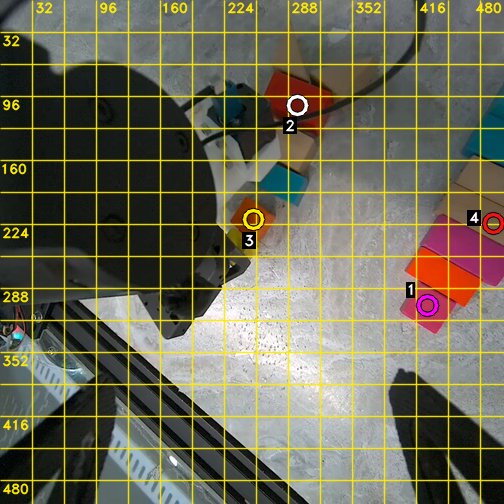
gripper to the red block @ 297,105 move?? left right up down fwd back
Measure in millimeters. right by 44 mm, up by 81 mm, forward by 231 mm
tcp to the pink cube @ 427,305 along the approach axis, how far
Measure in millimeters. 135 mm
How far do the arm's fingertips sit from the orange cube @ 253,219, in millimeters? 207 mm
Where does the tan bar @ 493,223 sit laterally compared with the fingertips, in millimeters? right by 194 mm
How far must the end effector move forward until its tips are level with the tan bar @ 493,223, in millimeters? 152 mm
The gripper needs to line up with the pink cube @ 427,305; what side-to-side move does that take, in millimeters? right by 150 mm
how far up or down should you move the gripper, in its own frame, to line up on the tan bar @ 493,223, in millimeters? up by 4 mm
